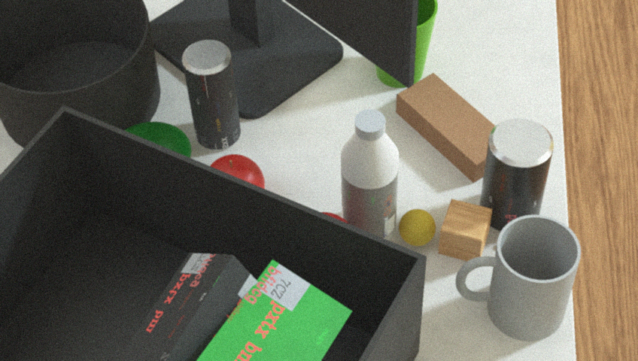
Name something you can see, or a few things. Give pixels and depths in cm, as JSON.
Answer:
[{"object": "box", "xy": [447, 123], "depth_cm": 125.9}, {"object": "can", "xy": [212, 94], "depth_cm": 120.8}]

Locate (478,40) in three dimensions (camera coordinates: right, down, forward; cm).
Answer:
(19.9, -17.5, 138.6)

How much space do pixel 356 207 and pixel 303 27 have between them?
34.2 centimetres

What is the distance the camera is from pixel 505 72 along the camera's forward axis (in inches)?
53.19

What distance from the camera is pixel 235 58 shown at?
1.366 meters

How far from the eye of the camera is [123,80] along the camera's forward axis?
1226 millimetres

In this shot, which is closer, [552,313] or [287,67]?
[552,313]

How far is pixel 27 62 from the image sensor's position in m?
1.378

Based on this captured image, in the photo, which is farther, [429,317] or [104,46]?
[104,46]

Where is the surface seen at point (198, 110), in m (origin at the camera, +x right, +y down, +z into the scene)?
(-0.134, -0.078, 1.234)

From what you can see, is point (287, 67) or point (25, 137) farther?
point (287, 67)

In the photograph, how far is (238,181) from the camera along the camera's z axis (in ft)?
3.413

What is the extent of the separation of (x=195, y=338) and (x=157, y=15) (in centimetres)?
63.0

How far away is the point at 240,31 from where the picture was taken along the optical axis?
54.70 inches

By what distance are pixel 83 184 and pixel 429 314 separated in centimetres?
39.4

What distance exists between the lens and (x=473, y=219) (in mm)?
1160

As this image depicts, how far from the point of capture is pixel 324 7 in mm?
1183

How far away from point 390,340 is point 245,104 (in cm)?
44.1
